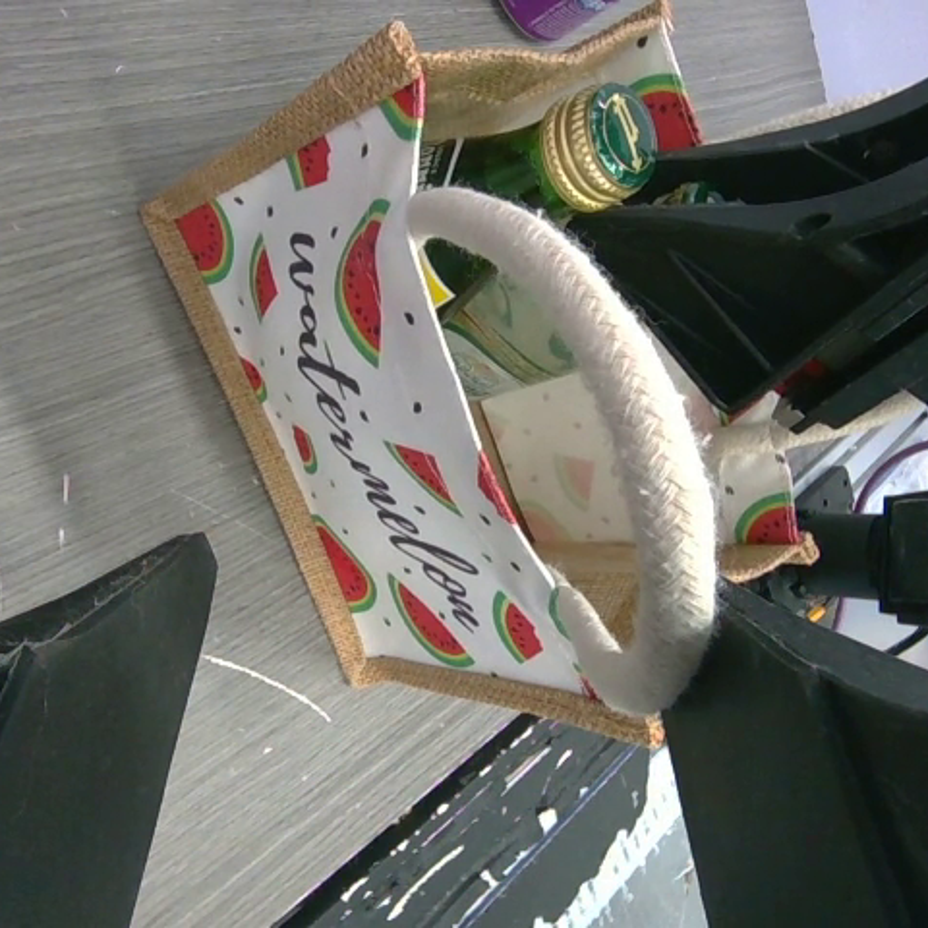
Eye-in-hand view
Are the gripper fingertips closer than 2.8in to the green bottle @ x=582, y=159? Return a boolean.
false

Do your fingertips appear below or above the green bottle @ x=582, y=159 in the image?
below

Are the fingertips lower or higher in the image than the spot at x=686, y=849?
higher

